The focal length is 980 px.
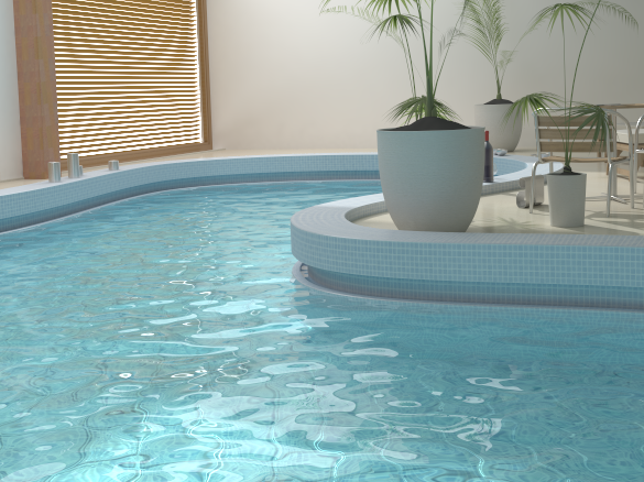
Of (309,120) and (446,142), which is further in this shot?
(309,120)

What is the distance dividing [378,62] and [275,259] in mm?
8303

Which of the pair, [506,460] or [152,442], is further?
[152,442]

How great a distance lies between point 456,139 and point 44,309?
2.50m

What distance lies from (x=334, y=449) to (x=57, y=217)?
695cm

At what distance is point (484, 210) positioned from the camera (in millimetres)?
6985

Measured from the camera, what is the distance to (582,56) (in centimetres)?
1342

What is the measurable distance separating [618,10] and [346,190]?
4.26m

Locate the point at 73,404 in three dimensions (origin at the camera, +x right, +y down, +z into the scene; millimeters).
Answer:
(-937, 613, 3763)

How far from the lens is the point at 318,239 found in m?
5.62

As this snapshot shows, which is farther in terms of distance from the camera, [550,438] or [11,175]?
[11,175]

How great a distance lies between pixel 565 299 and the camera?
5070mm

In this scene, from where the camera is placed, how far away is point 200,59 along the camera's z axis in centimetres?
1545

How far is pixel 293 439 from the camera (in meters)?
3.30

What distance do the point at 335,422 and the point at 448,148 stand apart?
2538mm

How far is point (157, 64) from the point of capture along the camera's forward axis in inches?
576

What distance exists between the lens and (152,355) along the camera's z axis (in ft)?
14.4

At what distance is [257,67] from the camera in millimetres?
15255

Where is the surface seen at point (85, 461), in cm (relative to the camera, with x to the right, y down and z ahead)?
(-75, 70, 318)

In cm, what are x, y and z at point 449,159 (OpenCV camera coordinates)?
(74, -47, 561)

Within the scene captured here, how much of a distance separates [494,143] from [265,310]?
829 cm

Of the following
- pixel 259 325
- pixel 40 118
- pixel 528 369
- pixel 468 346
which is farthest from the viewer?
pixel 40 118

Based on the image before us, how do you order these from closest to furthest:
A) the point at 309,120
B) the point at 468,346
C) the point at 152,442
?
1. the point at 152,442
2. the point at 468,346
3. the point at 309,120
